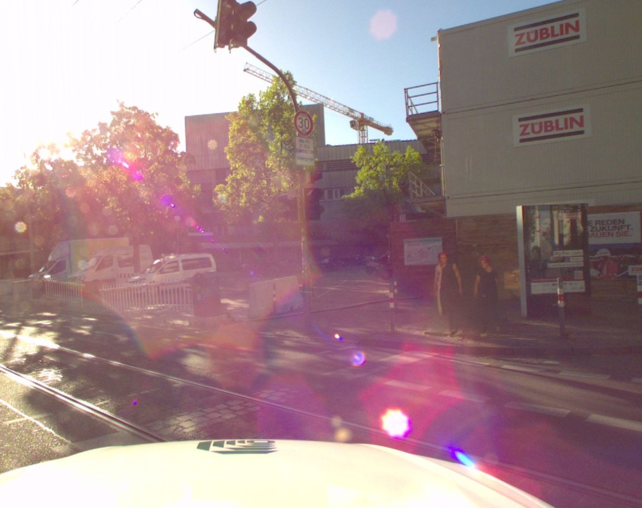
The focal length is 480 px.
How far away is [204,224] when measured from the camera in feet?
209

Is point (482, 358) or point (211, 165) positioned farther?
point (211, 165)

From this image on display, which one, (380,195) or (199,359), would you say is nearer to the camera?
(199,359)

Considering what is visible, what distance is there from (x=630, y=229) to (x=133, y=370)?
13.0 m

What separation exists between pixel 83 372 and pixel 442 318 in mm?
6465

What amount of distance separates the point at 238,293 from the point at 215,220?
44533 mm

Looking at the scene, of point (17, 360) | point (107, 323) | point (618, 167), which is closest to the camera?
point (17, 360)

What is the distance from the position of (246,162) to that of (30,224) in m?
16.6

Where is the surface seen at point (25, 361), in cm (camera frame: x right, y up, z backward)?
(-521, -187, -759)

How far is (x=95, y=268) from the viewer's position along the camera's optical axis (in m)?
24.9

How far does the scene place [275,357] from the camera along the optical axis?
7.80m

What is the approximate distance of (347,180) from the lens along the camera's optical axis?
64002 mm

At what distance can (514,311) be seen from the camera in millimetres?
12106

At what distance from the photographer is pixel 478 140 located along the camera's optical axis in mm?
16831

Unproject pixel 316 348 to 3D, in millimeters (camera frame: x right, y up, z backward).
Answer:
(-159, -1672, -8688)

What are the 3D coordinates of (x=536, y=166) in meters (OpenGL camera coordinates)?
(6.37, 2.65, -16.34)

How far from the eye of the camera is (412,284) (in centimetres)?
1640

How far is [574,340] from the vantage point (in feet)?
27.3

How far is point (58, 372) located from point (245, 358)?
2.91m

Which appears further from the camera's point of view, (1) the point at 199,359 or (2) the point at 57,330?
(2) the point at 57,330

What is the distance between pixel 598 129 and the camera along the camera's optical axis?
52.0 ft

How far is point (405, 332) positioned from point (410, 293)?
270 inches

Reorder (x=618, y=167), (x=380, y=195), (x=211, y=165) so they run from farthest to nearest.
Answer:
(x=211, y=165) → (x=380, y=195) → (x=618, y=167)
